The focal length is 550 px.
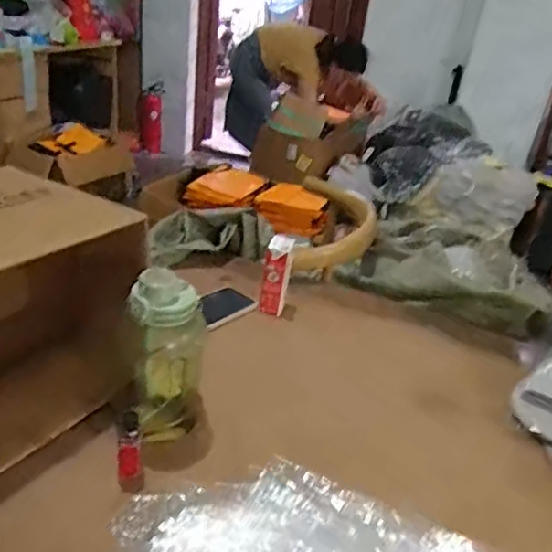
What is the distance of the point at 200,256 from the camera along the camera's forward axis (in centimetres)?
113.2

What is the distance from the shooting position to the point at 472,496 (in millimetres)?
712

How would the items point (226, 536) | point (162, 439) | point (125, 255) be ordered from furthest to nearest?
point (125, 255), point (162, 439), point (226, 536)

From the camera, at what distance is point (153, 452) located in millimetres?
656

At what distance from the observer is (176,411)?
0.69 m

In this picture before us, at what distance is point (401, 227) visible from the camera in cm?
148.8

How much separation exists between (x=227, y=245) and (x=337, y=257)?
243 mm

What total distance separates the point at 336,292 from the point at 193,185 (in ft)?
5.83

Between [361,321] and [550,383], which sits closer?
[550,383]

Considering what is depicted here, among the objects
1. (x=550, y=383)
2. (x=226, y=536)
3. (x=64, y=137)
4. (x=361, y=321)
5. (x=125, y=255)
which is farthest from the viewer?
(x=64, y=137)

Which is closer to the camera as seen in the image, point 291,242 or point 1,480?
point 1,480

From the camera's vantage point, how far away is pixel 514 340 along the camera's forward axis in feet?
3.42

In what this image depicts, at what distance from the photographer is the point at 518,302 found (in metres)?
1.08

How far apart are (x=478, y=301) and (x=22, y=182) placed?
85.4 cm

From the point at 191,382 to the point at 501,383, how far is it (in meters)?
0.50

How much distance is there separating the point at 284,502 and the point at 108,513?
7.55 inches

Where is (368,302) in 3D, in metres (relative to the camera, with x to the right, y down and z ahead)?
(0.181, 0.051, 1.067)

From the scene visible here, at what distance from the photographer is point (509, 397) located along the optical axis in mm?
843

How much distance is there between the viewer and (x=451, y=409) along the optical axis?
2.689 ft

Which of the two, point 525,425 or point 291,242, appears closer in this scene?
point 525,425

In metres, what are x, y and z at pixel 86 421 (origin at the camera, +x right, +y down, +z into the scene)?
(-0.238, 0.183, 0.686)

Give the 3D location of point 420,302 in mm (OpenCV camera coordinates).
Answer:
(298, 54, 1122)

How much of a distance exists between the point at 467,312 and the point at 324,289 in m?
0.29
